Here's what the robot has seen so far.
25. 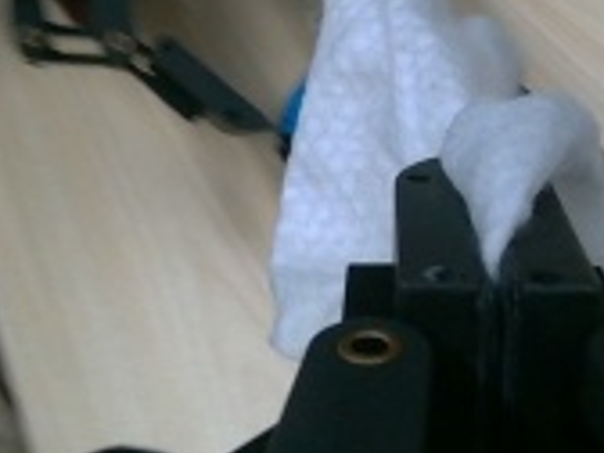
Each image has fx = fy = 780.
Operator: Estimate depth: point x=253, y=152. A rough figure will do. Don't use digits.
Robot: eleven inches
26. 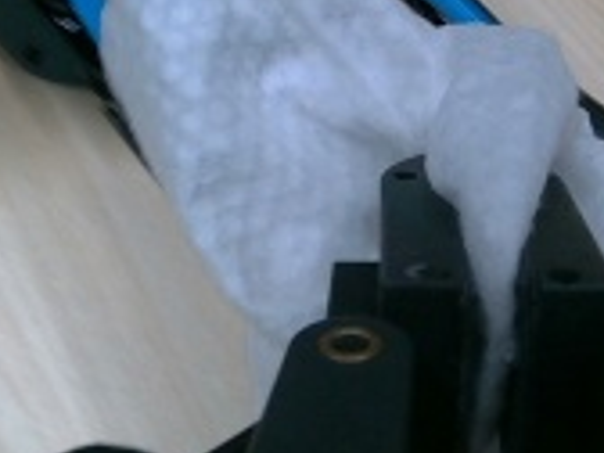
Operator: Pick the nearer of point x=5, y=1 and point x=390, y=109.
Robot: point x=390, y=109
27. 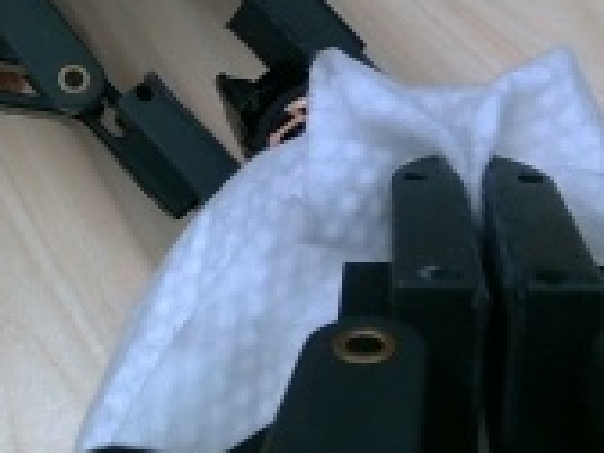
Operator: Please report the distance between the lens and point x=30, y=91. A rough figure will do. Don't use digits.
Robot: six inches
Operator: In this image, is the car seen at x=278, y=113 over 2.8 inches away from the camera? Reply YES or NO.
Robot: YES
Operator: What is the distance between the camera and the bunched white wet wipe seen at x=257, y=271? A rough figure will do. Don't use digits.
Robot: four inches
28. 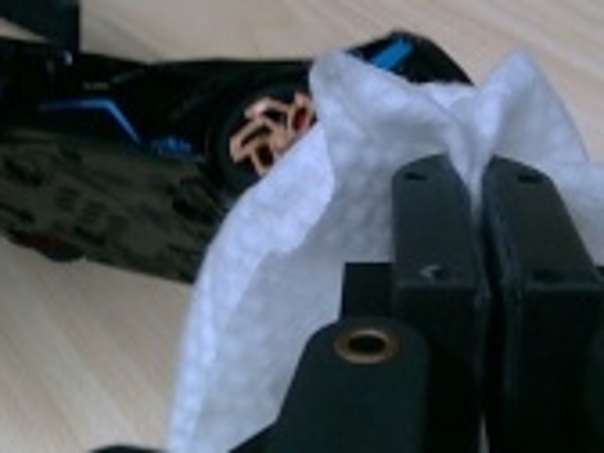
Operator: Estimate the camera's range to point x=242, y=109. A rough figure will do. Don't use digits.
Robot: five inches
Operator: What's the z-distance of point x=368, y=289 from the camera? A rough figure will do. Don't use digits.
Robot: three inches
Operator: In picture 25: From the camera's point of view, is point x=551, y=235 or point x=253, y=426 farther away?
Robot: point x=253, y=426
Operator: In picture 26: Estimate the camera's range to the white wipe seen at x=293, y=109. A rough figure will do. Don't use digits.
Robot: four inches
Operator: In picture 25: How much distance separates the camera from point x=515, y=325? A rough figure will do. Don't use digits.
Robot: three inches
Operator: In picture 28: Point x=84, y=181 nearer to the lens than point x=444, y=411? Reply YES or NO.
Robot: NO
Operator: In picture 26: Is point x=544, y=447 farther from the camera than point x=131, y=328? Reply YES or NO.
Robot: NO
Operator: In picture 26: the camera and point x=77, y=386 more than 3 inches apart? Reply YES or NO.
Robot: YES
